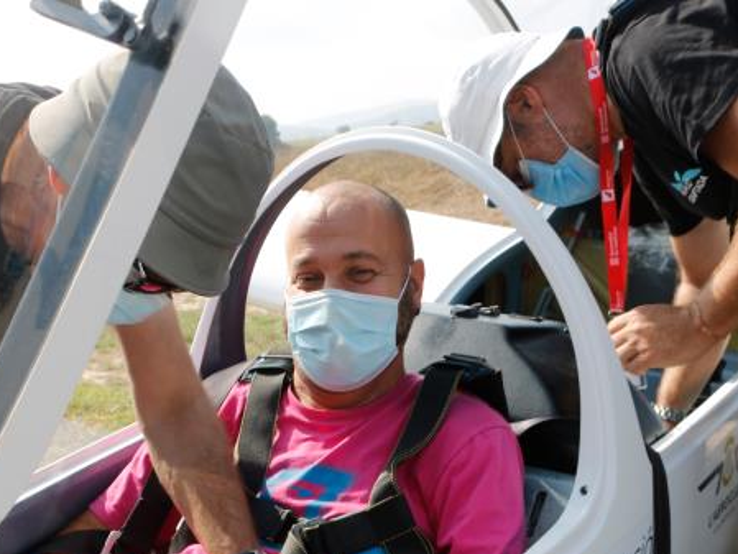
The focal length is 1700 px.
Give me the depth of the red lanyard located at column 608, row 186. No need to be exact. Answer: around 235 cm
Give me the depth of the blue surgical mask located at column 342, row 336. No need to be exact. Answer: around 224 cm
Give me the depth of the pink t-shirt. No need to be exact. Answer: around 226 cm
